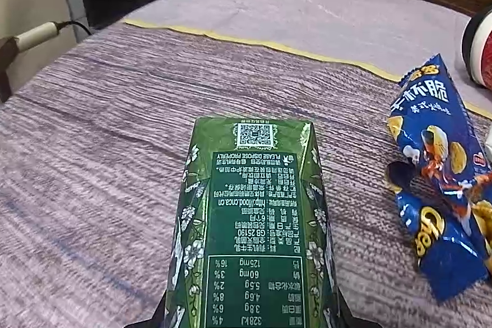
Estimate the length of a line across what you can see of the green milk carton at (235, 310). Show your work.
Real span ≈ 4.5 cm
Opposite edges: (166, 310), (338, 310)
Span in pixels = 338 − 166 = 172 px
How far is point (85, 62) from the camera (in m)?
0.301
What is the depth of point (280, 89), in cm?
24.8
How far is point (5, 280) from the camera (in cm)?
15.1
